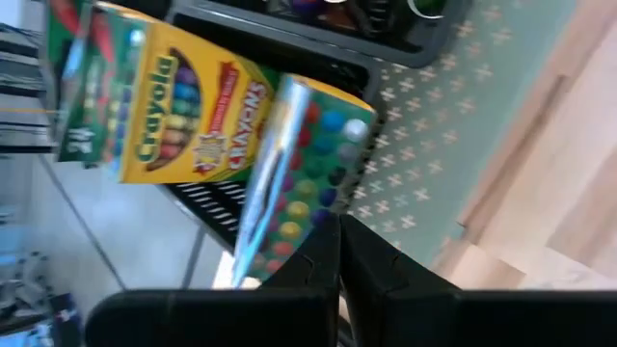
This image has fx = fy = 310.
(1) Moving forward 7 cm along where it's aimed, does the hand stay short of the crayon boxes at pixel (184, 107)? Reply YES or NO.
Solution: NO
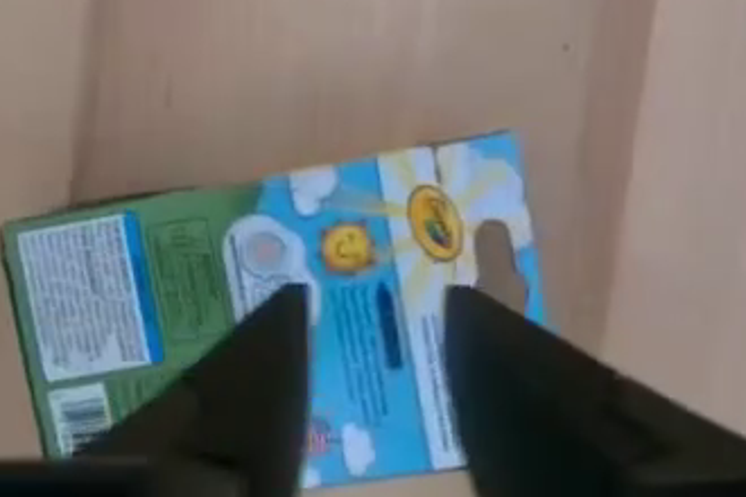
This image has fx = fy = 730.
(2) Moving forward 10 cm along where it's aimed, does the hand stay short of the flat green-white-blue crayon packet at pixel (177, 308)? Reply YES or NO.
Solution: NO
